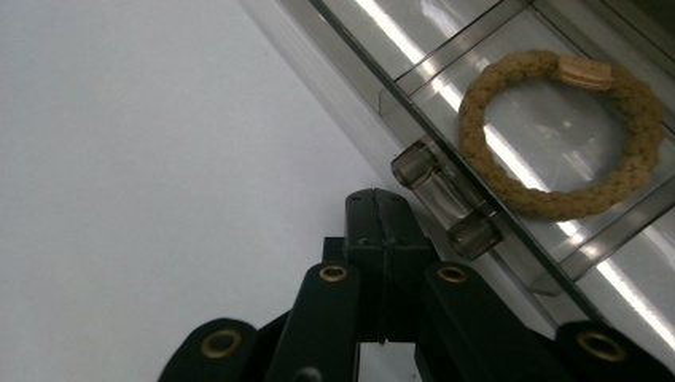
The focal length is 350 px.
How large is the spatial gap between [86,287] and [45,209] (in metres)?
0.035

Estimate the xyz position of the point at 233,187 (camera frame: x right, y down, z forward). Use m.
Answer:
(-0.036, -0.002, 0.121)

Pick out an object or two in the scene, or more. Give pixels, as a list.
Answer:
- tan braided ring [472, 139]

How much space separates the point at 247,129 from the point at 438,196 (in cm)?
7.0

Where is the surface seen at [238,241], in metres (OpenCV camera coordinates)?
(-0.033, 0.017, 0.117)

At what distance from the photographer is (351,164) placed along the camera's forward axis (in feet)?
0.388

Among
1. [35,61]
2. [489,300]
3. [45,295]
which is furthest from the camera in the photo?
[35,61]

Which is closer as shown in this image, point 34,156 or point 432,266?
point 432,266

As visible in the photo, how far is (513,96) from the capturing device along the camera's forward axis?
0.117m

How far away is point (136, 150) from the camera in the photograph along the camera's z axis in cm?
12.8

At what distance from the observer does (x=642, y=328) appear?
9.8 centimetres

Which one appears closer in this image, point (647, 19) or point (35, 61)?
point (647, 19)

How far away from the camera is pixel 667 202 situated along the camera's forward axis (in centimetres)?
10.4

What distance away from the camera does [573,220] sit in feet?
0.349

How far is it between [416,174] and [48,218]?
132mm

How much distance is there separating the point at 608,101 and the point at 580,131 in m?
0.014

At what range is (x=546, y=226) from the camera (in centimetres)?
10.7

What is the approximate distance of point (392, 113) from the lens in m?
0.119
